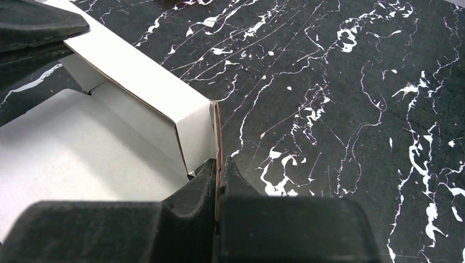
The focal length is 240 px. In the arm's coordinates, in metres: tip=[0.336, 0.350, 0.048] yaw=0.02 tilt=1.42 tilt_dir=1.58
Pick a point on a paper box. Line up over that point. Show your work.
Paper box: pixel (112, 144)
Spot straight below the gripper: (220, 162)
Gap right in the picture ≈ -0.084 m
Gap up in the picture ≈ 0.027 m
Picture right, in the arm's axes = (cos(yaw), sin(yaw)) = (cos(0.02), sin(0.02)) = (1.000, 0.020)
Picture up, in the arm's axes = (-sin(yaw), cos(yaw)) = (-0.020, 1.000)
Move = gap right * picture right + gap up * picture up = -0.084 * (1.000, 0.020) + 0.027 * (-0.020, 1.000) = (-0.085, 0.025) m
Goal = tip + move = (0.336, 0.350) + (-0.085, 0.025) = (0.251, 0.375) m
Distance to move = sqrt((-0.085)^2 + 0.025^2) = 0.089 m
Lined up before the move (within 0.02 m)? 0.089 >= 0.02, so no
